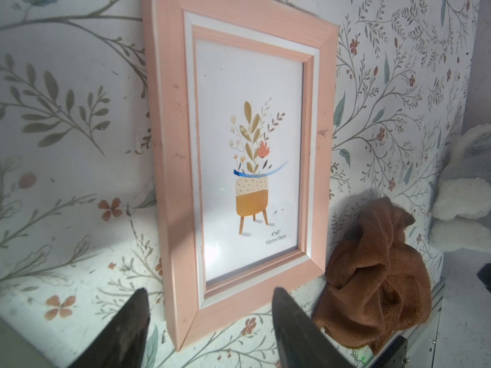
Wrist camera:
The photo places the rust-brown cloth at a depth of 19.6 centimetres.
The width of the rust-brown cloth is 11.8 centimetres.
